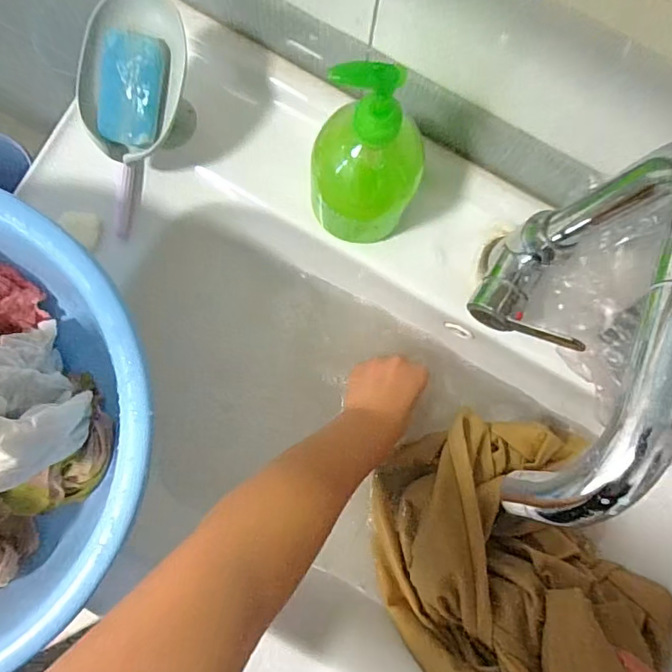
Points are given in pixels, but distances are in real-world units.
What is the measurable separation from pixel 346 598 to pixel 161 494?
19.6cm

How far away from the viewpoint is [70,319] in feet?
1.317

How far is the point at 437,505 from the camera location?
17.03 inches

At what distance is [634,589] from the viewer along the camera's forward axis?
42.5 centimetres

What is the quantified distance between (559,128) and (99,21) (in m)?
0.331

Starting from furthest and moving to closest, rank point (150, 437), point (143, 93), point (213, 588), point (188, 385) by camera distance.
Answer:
point (188, 385) → point (143, 93) → point (150, 437) → point (213, 588)

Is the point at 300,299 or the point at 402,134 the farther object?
the point at 300,299

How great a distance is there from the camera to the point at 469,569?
0.415m

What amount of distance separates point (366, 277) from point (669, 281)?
307 millimetres

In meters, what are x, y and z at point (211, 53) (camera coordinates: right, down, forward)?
(-0.105, -0.237, 0.417)

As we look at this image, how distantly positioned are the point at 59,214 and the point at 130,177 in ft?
0.220

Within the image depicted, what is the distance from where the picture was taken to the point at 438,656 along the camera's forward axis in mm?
419

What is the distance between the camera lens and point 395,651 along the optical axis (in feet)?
1.395

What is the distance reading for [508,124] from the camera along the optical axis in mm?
368

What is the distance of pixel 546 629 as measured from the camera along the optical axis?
38.9 cm

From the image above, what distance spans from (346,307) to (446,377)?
0.403 ft

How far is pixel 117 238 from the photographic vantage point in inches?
16.50

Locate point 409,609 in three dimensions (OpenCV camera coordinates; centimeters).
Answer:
(6.7, 25.3, 44.6)

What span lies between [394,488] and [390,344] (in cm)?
14.3

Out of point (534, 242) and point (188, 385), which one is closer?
point (534, 242)

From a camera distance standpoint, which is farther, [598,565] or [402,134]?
[598,565]

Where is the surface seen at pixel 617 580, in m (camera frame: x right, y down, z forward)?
(0.247, 0.215, 0.433)

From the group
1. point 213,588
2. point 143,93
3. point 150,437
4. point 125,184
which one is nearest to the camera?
point 213,588
